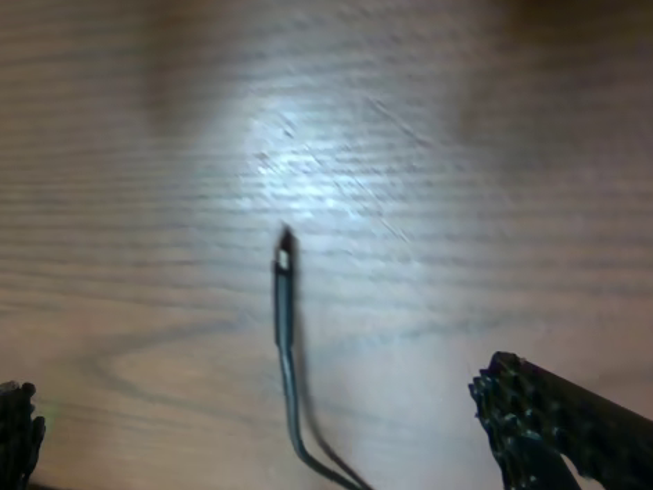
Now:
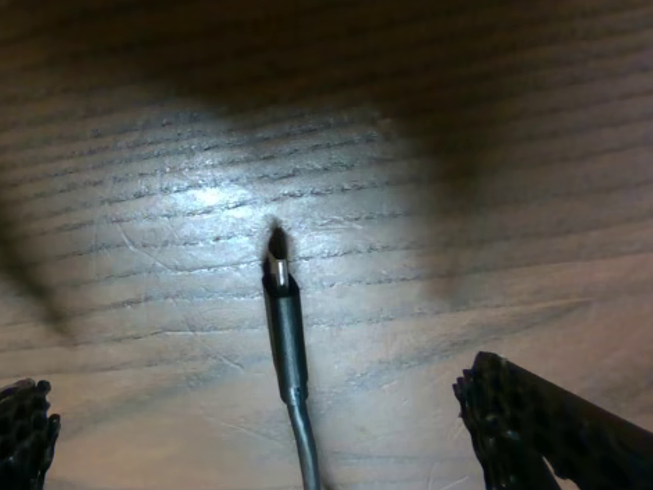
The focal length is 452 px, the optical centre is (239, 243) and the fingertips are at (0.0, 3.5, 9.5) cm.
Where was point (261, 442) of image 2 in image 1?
[265, 381]
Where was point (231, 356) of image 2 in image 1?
[250, 311]
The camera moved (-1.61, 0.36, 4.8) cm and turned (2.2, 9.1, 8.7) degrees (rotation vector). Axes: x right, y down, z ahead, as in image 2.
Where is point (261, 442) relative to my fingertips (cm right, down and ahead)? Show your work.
Same point in image 1: (265, 381)
Lens distortion: small
Corrected for the turn = (265, 381) rotated by (-2.2, -9.1, -8.7) degrees = (215, 400)
Disparity in x = 215 − 261 = -46 px
Pixels from centre = 215 − 239 = -24 px
Depth = (focal length × move right − pixels from centre × move ahead) ÷ disparity = (452 × (-1.61) − (-24) × 4.8) ÷ (-46) = (-727.72 − (-115.2)) ÷ (-46) = -612.52 ÷ (-46) = 13.3 cm
Right of the camera = (x − centre x) × depth ÷ focal length = (261 − 239) × 13.3 ÷ 452 = 0.6 cm
Down from the camera = (y − centre y) × depth ÷ focal length = (442 − 243) × 13.3 ÷ 452 = 5.9 cm
Offset = (right, down, depth) − fingertips = (0.6, 5.9, 13.3) − (0.0, 3.5, 9.5) = (0.6, 2.4, 3.8) cm
Between the fingers? no
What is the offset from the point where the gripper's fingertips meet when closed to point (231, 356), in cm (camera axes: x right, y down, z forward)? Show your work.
Same point in image 1: (250, 311)
Lens distortion: small
Corrected for the turn = (250, 311) rotated by (-2.2, -9.1, -8.7) degrees = (190, 332)
Disparity in x = 190 − 231 = -41 px
Pixels from centre = 190 − 239 = -49 px
Depth = (focal length × move right − pixels from centre × move ahead) ÷ disparity = (452 × (-1.61) − (-49) × 4.8) ÷ (-41) = (-727.72 − (-235.2)) ÷ (-41) = -492.52 ÷ (-41) = 12.0 cm
Right of the camera = (x − centre x) × depth ÷ focal length = (231 − 239) × 12.0 ÷ 452 = -0.2 cm
Down from the camera = (y − centre y) × depth ÷ focal length = (356 − 243) × 12.0 ÷ 452 = 3.0 cm
Offset = (right, down, depth) − fingertips = (-0.2, 3.0, 12.0) − (0.0, 3.5, 9.5) = (-0.2, -0.5, 2.5) cm
Between the fingers? no
